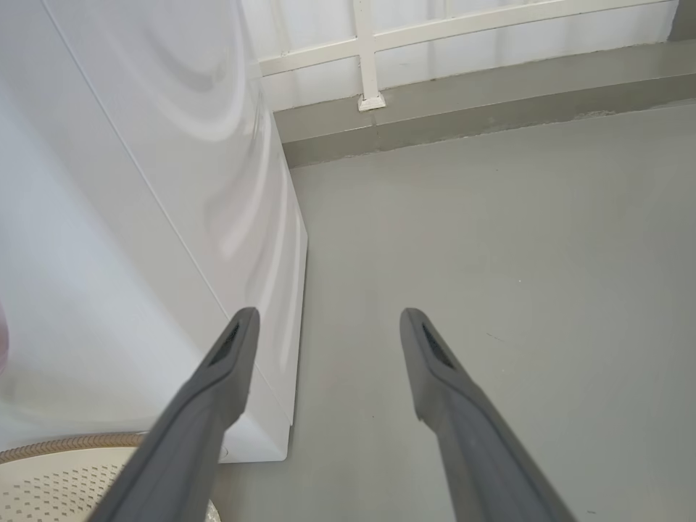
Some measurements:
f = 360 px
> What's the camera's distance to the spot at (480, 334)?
483 millimeters
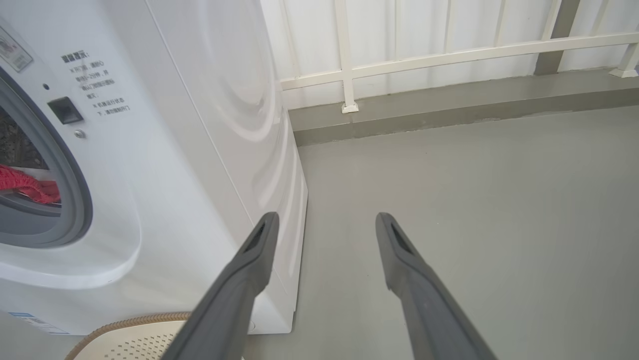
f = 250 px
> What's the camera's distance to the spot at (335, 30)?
828 millimeters
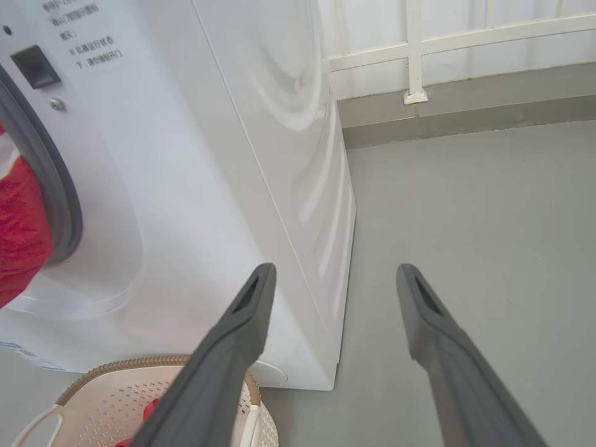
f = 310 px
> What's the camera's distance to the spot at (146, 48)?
149 millimeters
